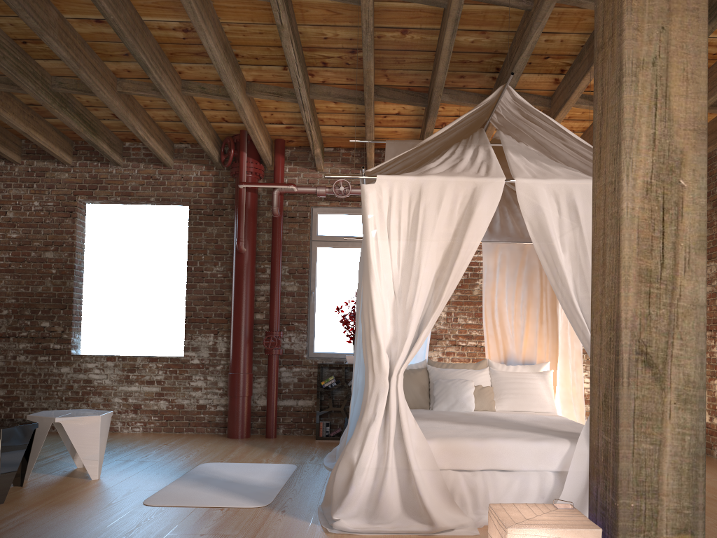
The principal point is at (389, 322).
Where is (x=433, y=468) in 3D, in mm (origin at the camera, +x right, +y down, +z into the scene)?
(270, 877, 3697)

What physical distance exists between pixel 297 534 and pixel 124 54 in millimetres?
4236

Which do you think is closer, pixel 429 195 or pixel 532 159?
pixel 429 195

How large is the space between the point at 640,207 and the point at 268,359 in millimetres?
5433

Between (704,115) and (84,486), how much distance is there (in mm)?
4488

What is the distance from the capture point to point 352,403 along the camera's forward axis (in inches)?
205

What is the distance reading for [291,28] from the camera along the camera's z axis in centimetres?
444

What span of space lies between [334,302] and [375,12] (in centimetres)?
347

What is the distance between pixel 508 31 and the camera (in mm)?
4756

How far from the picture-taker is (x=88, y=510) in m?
3.87

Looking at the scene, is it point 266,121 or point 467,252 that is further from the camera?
point 266,121

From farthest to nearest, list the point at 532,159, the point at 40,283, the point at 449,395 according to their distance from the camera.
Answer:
the point at 40,283 → the point at 449,395 → the point at 532,159

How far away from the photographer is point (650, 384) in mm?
2009

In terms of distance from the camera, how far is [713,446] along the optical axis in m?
6.22

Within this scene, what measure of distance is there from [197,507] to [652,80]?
3.49 m

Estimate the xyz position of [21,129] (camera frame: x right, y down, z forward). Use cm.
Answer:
(-368, -193, 617)

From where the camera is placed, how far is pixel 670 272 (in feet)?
6.64

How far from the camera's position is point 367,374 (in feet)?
12.3

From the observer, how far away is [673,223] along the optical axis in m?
2.03

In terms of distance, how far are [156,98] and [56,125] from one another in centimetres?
153

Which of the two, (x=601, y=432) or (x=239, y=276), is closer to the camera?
(x=601, y=432)

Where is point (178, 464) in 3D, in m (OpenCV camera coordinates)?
(-1.82, 1.23, 5.34)

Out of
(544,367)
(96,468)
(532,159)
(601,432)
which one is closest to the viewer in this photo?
(601,432)
